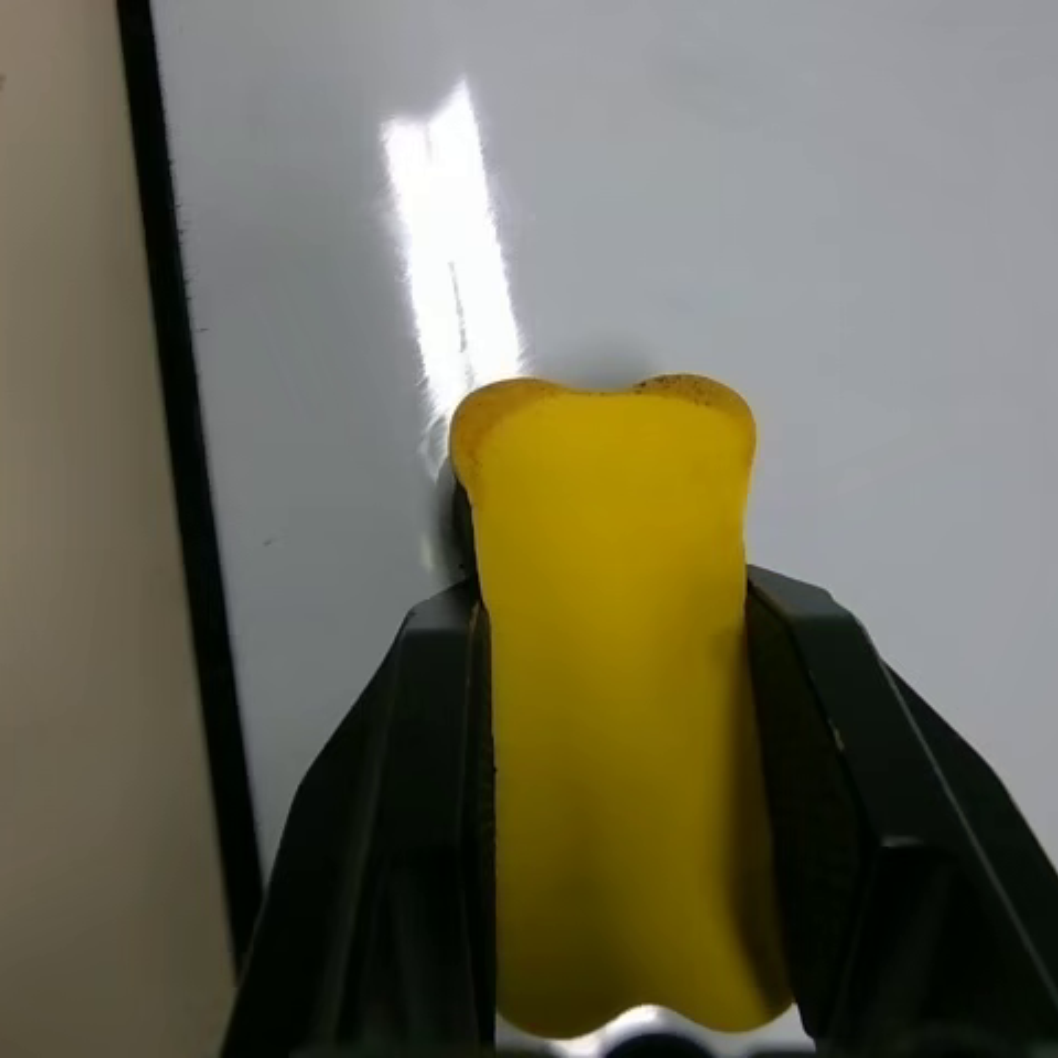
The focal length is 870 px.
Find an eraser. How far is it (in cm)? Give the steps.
Position in the image: (607, 508)
Endpoints: (599, 391), (639, 1003)
Size in pixels = sqrt((639 - 599)**2 + (1003 - 391)**2) = 613 px
Actual size ~ 6.0 cm
Distance from the camera = focal length * actual size / size in pixels = 870 * 6.0 / 613 = 8.5 cm
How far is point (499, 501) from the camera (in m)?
0.091
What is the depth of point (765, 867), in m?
0.081
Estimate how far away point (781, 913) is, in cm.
7.9
